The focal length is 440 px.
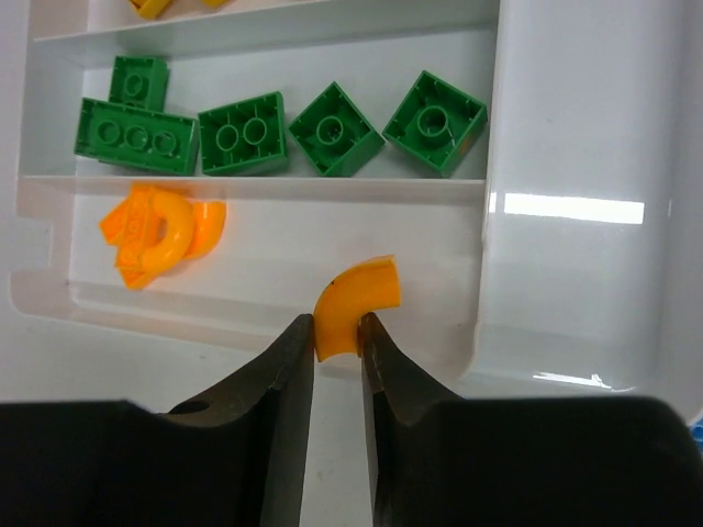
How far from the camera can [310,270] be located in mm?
223

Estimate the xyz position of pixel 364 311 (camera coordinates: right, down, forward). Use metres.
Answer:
(0.004, 0.015, 0.144)

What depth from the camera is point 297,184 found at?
7.92 inches

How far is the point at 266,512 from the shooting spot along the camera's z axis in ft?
0.225

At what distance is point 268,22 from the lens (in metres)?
0.209

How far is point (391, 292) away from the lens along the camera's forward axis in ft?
0.465

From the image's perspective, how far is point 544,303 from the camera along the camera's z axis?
0.619 feet

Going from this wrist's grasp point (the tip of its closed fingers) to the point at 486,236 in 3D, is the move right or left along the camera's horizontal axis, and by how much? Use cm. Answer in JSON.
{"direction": "right", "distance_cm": 5.9}

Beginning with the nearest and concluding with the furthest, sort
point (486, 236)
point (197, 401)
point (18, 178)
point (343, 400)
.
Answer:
1. point (197, 401)
2. point (486, 236)
3. point (343, 400)
4. point (18, 178)

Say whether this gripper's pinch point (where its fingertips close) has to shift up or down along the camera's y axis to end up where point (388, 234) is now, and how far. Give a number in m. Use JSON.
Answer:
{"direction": "up", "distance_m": 0.035}

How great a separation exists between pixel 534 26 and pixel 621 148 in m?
0.066

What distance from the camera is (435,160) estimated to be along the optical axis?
7.28 inches

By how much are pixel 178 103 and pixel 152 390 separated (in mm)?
171

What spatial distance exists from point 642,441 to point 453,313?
0.559 feet

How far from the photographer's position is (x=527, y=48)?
19.1 centimetres

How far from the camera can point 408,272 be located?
0.207 metres

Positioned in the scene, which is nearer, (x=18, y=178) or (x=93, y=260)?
(x=18, y=178)

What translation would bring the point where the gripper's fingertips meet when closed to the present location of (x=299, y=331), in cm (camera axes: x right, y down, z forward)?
(-1.0, -0.1, -2.6)

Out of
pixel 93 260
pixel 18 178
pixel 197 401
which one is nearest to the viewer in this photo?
pixel 197 401

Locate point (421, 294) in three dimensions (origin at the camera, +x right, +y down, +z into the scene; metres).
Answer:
(0.032, 0.013, 0.205)

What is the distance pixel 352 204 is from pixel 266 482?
0.547 ft

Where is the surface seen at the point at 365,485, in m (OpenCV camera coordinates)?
(0.006, 0.110, 0.217)

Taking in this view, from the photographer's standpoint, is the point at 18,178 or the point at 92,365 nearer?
the point at 18,178

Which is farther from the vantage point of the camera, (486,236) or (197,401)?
(486,236)

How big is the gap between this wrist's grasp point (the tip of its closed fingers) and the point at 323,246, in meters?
0.078

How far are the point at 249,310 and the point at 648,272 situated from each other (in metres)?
0.188
